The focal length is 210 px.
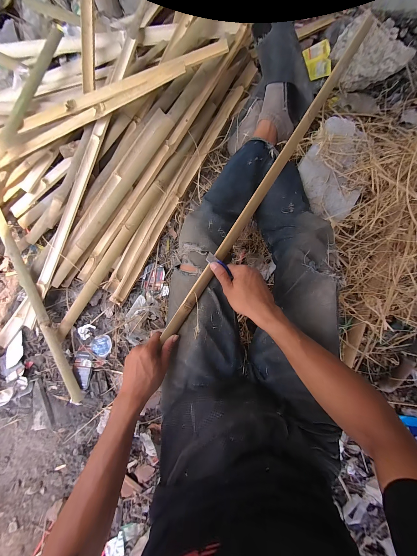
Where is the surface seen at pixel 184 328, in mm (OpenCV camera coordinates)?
(-50, 105, 439)

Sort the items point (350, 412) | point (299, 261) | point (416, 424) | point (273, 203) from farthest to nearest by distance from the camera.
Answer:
1. point (416, 424)
2. point (273, 203)
3. point (299, 261)
4. point (350, 412)

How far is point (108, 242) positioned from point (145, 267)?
139 mm

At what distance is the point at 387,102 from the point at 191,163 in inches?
27.71

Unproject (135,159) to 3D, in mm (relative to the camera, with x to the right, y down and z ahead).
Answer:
(-222, -362, 641)

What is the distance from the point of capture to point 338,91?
2.403ft

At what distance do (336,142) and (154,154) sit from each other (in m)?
0.538

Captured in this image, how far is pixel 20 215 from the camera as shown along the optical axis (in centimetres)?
69.7

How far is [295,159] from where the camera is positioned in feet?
2.099

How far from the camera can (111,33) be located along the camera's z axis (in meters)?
0.639

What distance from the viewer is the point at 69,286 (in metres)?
0.706

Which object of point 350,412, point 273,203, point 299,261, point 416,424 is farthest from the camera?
point 416,424

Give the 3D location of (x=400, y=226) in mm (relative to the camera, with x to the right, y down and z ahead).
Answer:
(567, -151, 619)

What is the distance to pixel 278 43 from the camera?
19.71 inches

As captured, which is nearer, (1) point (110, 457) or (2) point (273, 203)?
(1) point (110, 457)

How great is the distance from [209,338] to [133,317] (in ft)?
1.179

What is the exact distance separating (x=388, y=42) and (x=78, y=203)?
1.087m

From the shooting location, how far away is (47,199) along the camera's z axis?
2.213 feet

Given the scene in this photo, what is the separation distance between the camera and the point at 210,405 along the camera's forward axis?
36.1cm

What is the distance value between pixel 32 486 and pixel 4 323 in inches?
20.20

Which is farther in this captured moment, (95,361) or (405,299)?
(95,361)

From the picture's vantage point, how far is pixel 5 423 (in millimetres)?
661

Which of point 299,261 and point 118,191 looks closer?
point 299,261
